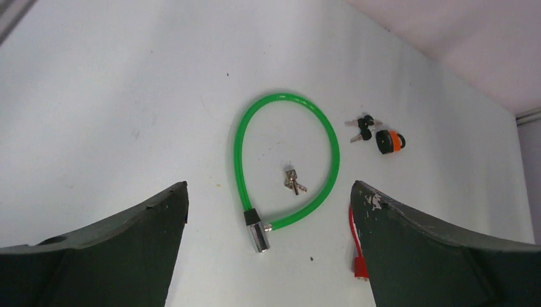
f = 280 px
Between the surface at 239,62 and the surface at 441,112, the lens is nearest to the surface at 239,62.
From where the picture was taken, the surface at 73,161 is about 318 millimetres away.
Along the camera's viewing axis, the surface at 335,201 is 459 millimetres out.
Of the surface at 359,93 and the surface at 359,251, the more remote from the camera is the surface at 359,93.
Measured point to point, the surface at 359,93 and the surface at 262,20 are 236 millimetres apart.
